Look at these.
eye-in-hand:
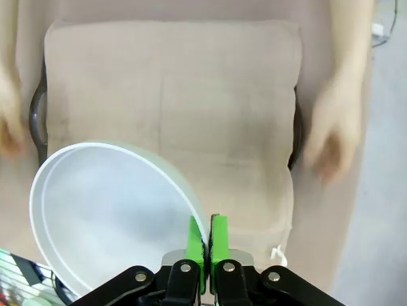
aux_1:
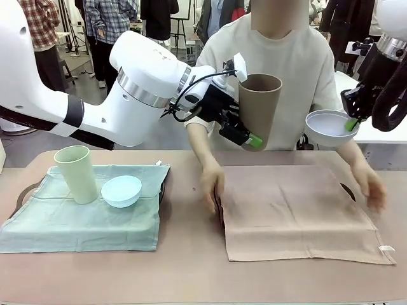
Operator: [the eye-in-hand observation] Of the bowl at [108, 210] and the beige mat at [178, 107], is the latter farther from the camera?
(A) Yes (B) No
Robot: (A)
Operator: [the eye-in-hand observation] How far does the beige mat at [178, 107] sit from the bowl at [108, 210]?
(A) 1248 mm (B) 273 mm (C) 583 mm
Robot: (B)
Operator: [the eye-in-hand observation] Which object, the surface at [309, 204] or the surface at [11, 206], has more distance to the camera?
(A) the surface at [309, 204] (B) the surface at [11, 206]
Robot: (B)
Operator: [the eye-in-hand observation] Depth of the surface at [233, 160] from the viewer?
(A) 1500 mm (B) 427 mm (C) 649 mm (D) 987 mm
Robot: (B)
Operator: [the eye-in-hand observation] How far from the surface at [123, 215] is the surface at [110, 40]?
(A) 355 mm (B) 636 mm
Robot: (A)
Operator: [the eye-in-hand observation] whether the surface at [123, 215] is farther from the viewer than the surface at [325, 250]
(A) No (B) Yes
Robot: (A)
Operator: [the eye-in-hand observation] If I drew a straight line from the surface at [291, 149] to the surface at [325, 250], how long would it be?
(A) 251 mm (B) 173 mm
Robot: (B)
